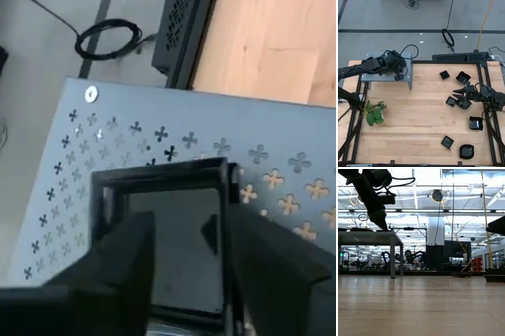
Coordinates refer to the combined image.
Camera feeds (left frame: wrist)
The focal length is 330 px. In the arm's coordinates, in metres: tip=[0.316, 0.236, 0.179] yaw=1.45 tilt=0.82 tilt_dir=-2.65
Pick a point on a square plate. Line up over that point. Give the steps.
Square plate: at (170, 239)
Going straight down, the gripper lands at: (207, 219)
Error right in the image ≈ -0.016 m
Error up in the image ≈ -0.007 m
Image right, in the arm's axes = (cos(yaw), sin(yaw)) = (cos(1.45), sin(1.45)) = (0.121, 0.993)
Image up, in the arm's axes = (-sin(yaw), cos(yaw)) = (-0.993, 0.121)
Move = error right × image right + error up × image up = -0.016 × (0.121, 0.993) + (-0.007) × (-0.993, 0.121) = (0.005, -0.017) m
Goal = tip + move = (0.316, 0.236) + (0.005, -0.017) = (0.321, 0.219) m
Length of the move = √(0.005² + (-0.017)²) = 0.018 m
Already lined up (within 0.02 m)? 0.018 < 0.02, so yes
